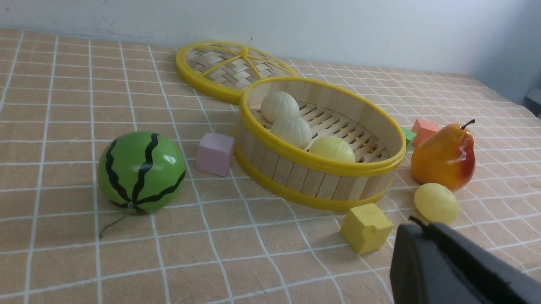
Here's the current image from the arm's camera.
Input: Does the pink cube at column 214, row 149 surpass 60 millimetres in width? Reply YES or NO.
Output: NO
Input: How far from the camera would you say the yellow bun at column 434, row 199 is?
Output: 45.4 centimetres.
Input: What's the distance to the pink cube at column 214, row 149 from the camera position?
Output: Around 42.1 centimetres.
